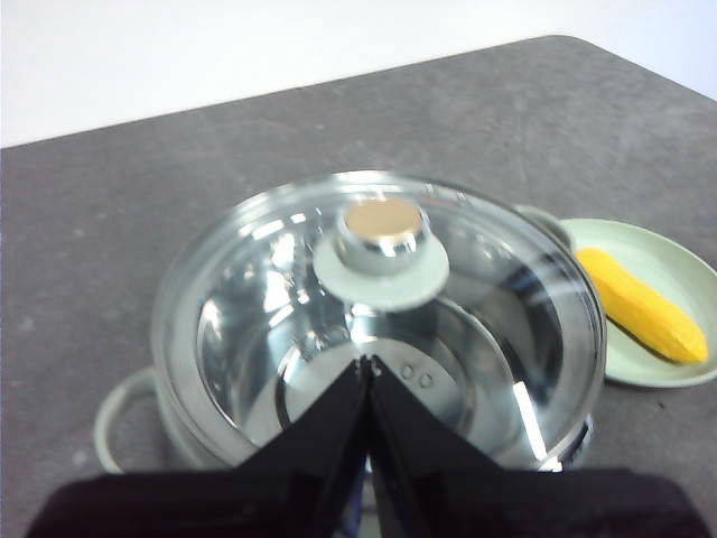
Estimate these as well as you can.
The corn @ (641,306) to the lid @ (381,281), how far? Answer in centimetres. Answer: 28.0 cm
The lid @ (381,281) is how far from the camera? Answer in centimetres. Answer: 24.7 cm
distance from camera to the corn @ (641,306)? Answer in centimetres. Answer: 42.0 cm
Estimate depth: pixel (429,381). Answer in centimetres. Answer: 31.0 cm
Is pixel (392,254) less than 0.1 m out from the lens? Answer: no
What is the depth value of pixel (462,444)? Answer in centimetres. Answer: 8.6 cm
